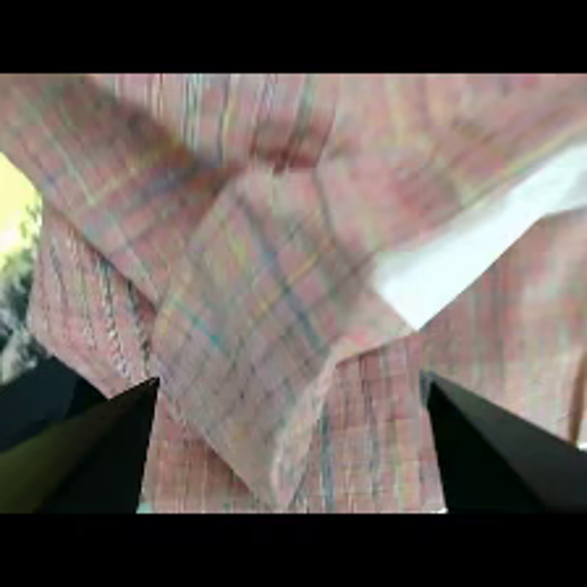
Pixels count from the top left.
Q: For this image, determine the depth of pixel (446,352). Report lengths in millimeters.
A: 300 mm
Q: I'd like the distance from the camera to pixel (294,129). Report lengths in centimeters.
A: 27.4 cm
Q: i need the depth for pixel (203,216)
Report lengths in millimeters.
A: 276 mm
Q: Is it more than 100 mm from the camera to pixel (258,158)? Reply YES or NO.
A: YES
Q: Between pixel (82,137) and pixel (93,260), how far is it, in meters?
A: 0.051 m
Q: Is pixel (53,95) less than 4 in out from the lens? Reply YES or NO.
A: NO
